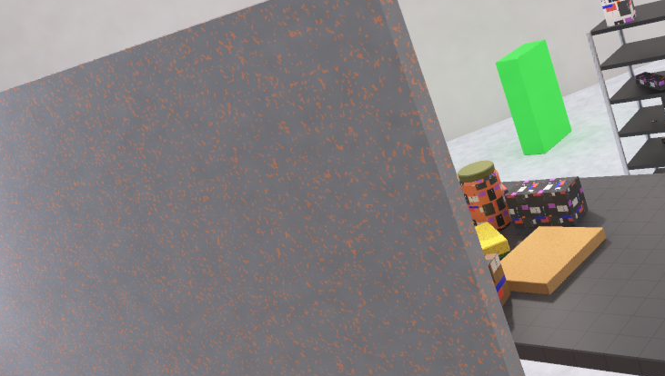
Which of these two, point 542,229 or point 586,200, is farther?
point 586,200

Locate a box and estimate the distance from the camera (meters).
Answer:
(547,202), 1.460 meters

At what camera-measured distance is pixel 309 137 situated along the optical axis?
732mm

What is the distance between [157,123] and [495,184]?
2.649 ft

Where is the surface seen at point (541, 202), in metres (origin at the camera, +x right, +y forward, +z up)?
(0.387, 1.467, -0.028)

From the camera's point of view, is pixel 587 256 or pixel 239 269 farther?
pixel 587 256

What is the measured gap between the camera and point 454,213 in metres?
0.655

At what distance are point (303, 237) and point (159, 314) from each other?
405 millimetres

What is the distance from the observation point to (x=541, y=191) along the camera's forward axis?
4.809ft

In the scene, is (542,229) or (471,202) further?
(471,202)

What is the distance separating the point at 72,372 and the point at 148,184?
0.694 meters

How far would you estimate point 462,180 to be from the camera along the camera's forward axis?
5.027 feet

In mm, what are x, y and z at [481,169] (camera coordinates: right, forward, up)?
(286, 1521, 36)

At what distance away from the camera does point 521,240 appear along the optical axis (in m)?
1.472

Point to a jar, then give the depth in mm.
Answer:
(485, 194), 1519 mm

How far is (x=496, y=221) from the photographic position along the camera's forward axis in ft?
5.035

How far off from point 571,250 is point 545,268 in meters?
0.063

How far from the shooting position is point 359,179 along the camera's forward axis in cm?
71.2

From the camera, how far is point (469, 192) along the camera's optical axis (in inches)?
60.14
